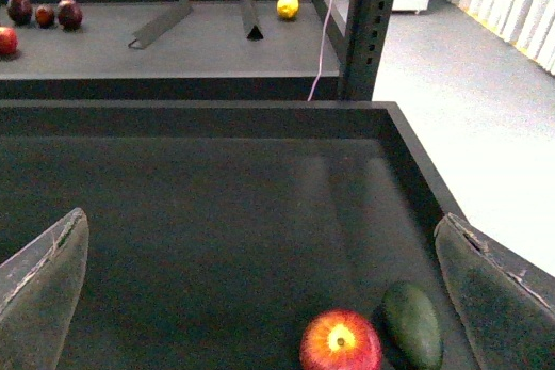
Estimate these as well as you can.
delta to the apple (gripper frame)	right 4.0 inches, down 12.3 inches, forward 6.8 inches
the dark green fruit side-to-side offset relative to the gripper	right 7.3 inches
depth at the dark green fruit	17.4 inches
vertical error from the gripper's centerline to the dark green fruit, wrist view	down 12.9 inches
